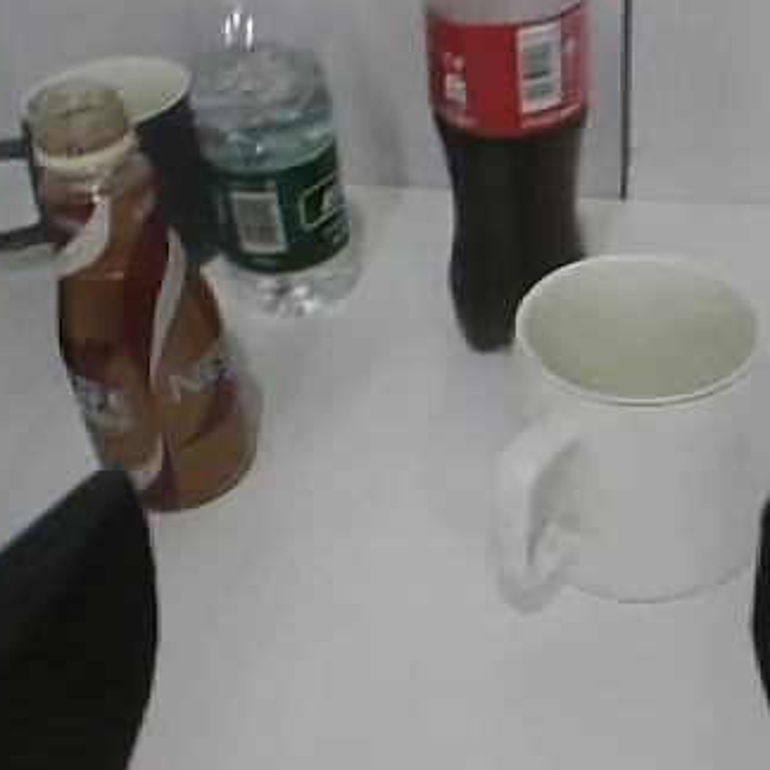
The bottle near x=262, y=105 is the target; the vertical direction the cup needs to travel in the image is up.
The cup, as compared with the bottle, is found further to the right in the image.
